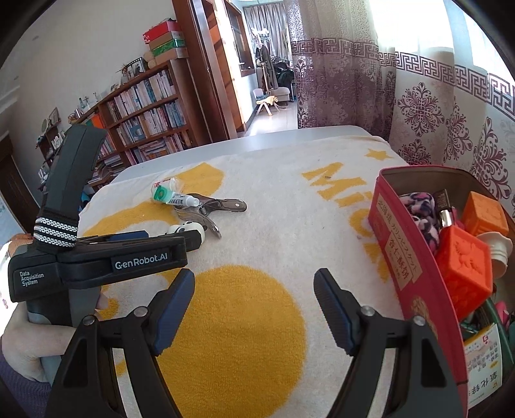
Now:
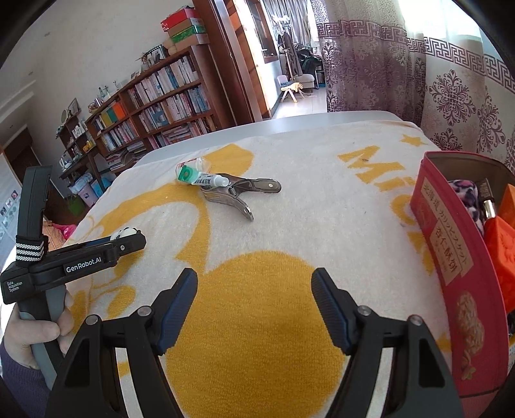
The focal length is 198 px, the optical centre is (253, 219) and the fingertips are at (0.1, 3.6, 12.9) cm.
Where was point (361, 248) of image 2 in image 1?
[318, 261]
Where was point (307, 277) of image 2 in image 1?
[269, 287]
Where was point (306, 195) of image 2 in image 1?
[270, 213]
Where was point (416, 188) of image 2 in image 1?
[372, 203]
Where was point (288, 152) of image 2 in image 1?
[257, 171]
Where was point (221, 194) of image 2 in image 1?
[192, 213]
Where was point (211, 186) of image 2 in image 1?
[183, 206]
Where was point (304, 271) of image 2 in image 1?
[265, 283]
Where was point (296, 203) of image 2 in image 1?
[261, 221]
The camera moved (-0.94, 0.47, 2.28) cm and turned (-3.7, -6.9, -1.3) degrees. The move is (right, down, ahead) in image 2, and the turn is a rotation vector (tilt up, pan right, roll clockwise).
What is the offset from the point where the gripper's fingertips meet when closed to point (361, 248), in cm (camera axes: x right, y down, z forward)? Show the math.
Same point in image 1: (318, 261)
Lens distortion: too large to triangulate
Estimated depth ≈ 14.7 cm
Right of the camera ≈ 9.1 cm
Down from the camera ≈ 2.4 cm
Offset = (right, down, depth) - fingertips = (9.1, 2.4, 14.7) - (0.1, 3.6, 12.9) = (9.0, -1.2, 1.8) cm
Is that point where the fingertips would close? no
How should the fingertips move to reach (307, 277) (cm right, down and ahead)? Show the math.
Same point in image 1: (269, 287)
Lens distortion: too large to triangulate
Estimated depth ≈ 14.5 cm
Right of the camera ≈ 4.2 cm
Down from the camera ≈ 4.5 cm
Offset = (right, down, depth) - fingertips = (4.2, 4.5, 14.5) - (0.1, 3.6, 12.9) = (4.1, 0.9, 1.6) cm
Is that point where the fingertips would close? maybe
